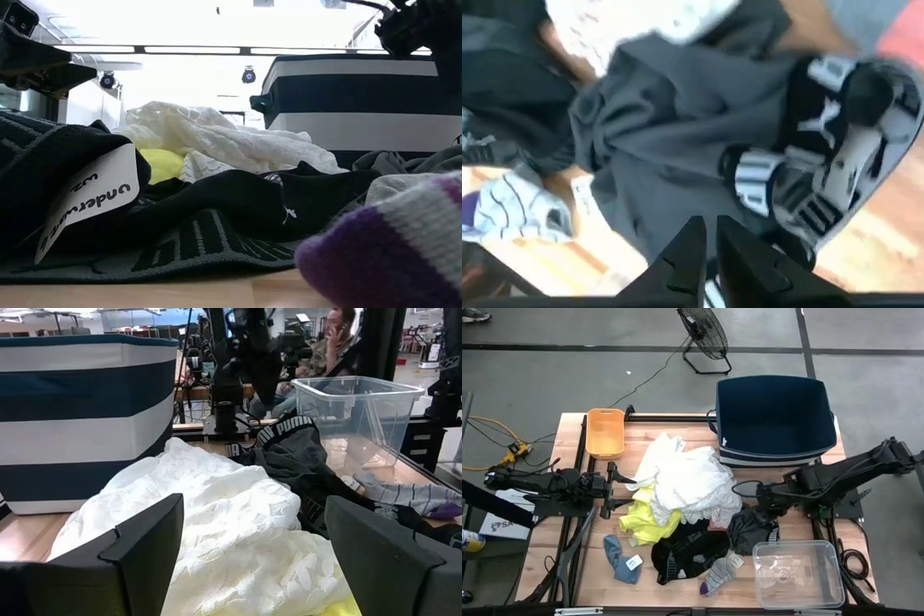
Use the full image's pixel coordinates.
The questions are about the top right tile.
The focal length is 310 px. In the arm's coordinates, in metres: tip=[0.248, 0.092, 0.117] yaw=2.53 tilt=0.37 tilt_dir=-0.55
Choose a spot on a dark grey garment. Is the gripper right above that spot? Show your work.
Dark grey garment: at (658, 144)
Where the gripper would land: (753, 158)
Error right in the picture ≈ -0.059 m
Error up in the picture ≈ 0.002 m
Picture right, in the arm's axes = (cos(yaw), sin(yaw)) = (cos(2.53), sin(2.53)) = (-0.819, 0.574)
Picture up, in the arm's axes = (-sin(yaw), cos(yaw)) = (-0.574, -0.819)
Move = error right · picture right + error up · picture up = -0.059 · (-0.819, 0.574) + 0.002 · (-0.574, -0.819) = (0.047, -0.036) m
New position = tip + move = (0.248, 0.092) + (0.047, -0.036) = (0.295, 0.056) m
Length of the move = √(0.047² + (-0.036)²) = 0.059 m
Lined up (within 0.02 m)? 0.059 ≥ 0.02, so no
